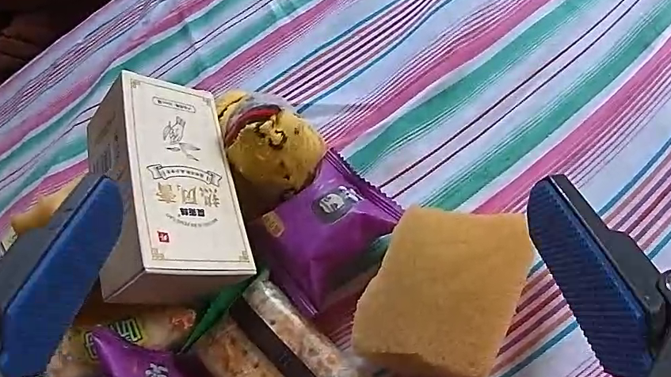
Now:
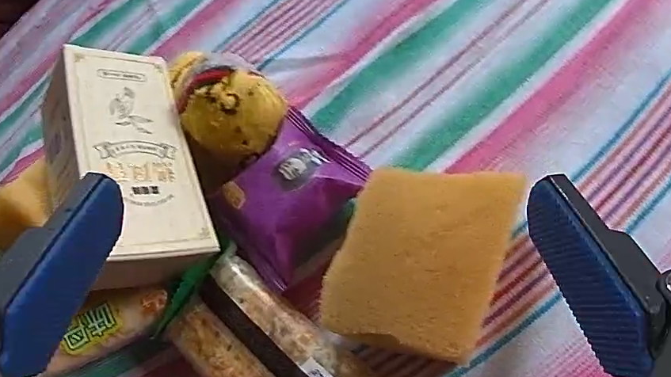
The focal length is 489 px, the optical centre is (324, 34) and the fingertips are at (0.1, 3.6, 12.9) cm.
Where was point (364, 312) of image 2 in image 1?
[392, 332]
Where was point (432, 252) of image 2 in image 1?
[456, 281]
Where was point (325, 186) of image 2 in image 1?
[361, 221]
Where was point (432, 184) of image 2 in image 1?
[458, 221]
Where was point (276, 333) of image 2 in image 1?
[304, 353]
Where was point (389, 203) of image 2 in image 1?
[418, 236]
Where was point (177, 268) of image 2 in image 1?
[211, 289]
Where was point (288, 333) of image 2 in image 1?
[316, 353]
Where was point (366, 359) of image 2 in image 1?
out of view
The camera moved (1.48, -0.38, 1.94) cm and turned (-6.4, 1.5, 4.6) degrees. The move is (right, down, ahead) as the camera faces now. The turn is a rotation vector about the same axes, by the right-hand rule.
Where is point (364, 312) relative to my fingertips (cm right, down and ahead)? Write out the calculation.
In image 1: (392, 332)
Lens distortion: too large to triangulate
Estimated depth ≈ 13.8 cm
Right of the camera ≈ 1.3 cm
Down from the camera ≈ 8.9 cm
Offset = (right, down, depth) - fingertips = (1.3, 8.9, 13.8) - (0.1, 3.6, 12.9) = (1.2, 5.3, 0.9) cm
Would closing now pinch that exact spot? no
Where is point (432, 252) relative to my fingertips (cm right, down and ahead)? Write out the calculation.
In image 1: (456, 281)
Lens distortion: too large to triangulate
Estimated depth ≈ 14.2 cm
Right of the camera ≈ 3.5 cm
Down from the camera ≈ 6.9 cm
Offset = (right, down, depth) - fingertips = (3.5, 6.9, 14.2) - (0.1, 3.6, 12.9) = (3.4, 3.3, 1.3) cm
Would closing now pinch that exact spot? no
